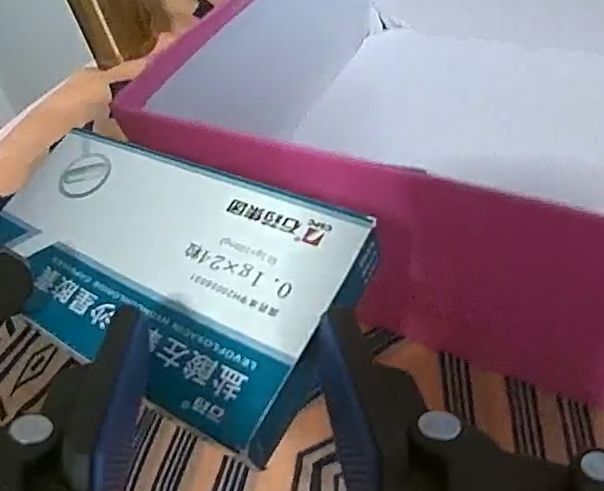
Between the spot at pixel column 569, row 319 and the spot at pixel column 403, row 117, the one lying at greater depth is the spot at pixel column 403, row 117.
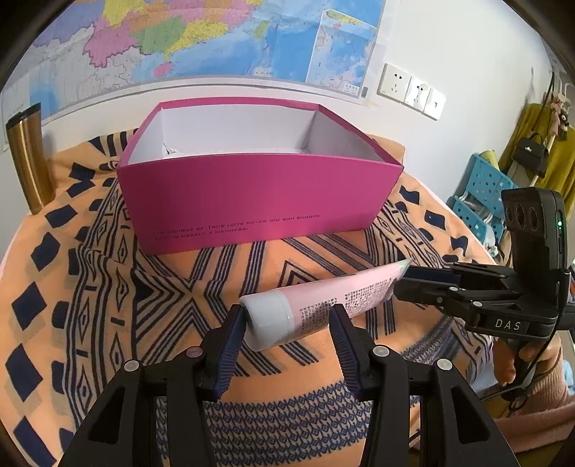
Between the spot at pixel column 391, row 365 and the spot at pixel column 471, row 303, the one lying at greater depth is the spot at pixel column 471, row 303.
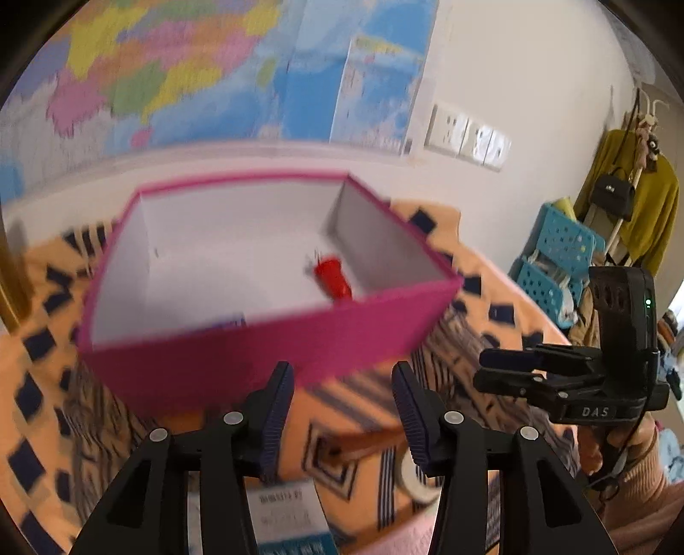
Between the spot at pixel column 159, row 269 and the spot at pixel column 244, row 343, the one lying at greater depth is the spot at pixel column 159, row 269.
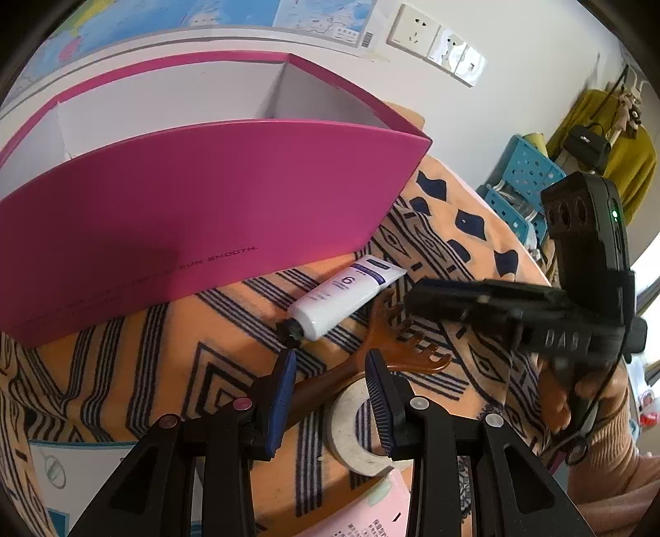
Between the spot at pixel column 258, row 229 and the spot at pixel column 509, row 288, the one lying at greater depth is the spot at pixel column 509, row 288.
